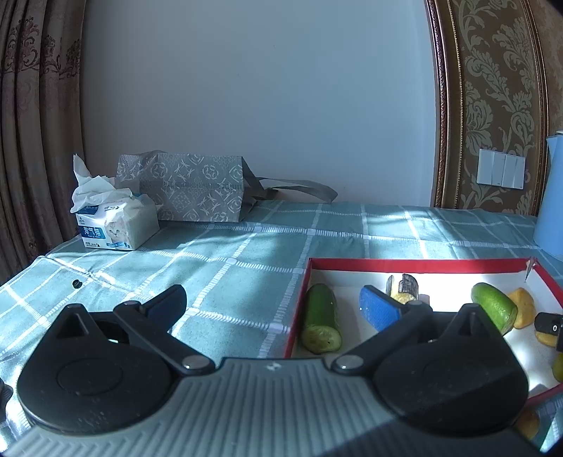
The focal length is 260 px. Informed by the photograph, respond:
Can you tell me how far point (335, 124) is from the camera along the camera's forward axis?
2.065 feet

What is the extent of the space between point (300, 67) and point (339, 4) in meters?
0.225

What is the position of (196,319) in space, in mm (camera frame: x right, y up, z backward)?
(-77, -98, -244)

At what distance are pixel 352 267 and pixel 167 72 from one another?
2.634 ft

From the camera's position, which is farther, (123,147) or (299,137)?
(123,147)

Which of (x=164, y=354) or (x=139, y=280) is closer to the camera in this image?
(x=164, y=354)

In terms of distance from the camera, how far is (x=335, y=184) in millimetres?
682

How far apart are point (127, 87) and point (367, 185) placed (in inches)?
34.13

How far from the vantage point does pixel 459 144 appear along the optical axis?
495 mm

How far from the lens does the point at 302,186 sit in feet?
1.786

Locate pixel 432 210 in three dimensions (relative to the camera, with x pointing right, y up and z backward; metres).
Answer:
(0.353, 0.028, -0.501)

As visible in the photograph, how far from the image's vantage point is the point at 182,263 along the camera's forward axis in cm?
34.4

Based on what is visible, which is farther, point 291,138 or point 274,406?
point 291,138

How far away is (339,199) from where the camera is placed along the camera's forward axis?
69.0 centimetres

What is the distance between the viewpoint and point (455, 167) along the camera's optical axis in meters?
0.517

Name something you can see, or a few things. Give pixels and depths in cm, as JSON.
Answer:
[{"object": "tissue box", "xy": [114, 223], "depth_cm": 36.5}, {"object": "patterned grey bag", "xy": [192, 188], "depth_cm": 47.3}]

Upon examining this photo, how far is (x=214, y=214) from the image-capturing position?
1.501ft

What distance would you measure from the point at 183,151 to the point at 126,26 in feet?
1.922
